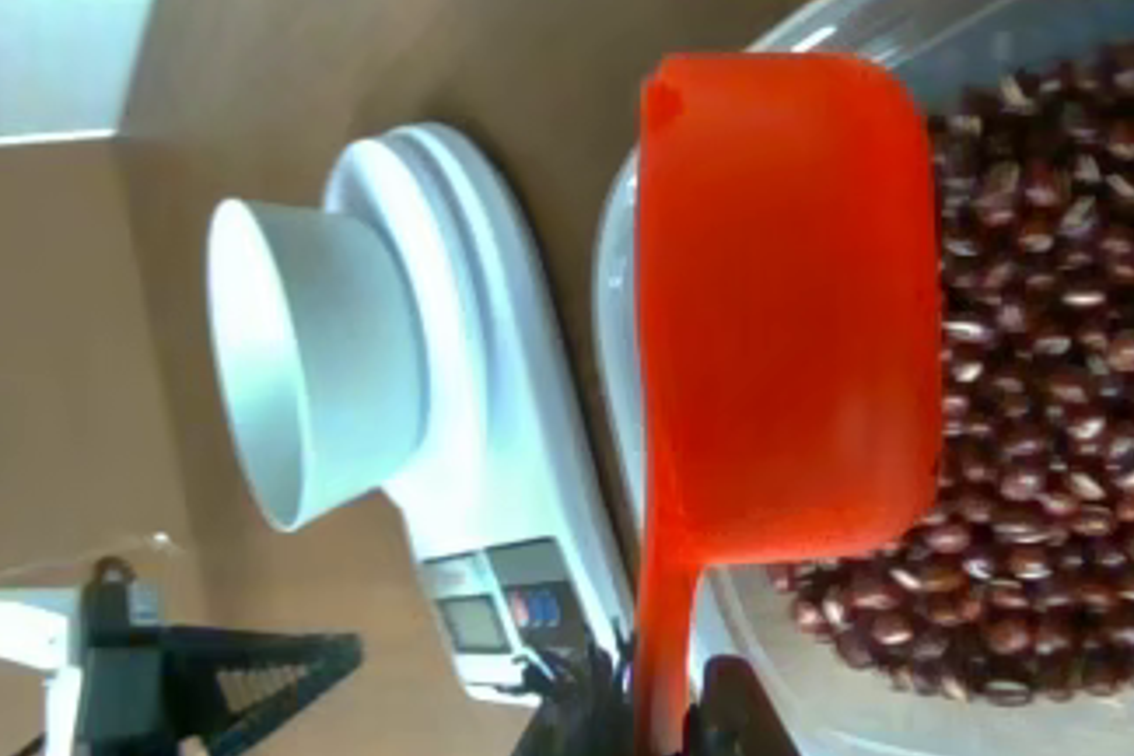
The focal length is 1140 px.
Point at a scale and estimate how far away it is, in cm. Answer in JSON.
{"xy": [491, 488], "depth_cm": 40.2}
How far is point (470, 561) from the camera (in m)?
0.44
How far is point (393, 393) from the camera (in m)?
0.38
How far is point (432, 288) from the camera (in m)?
0.38
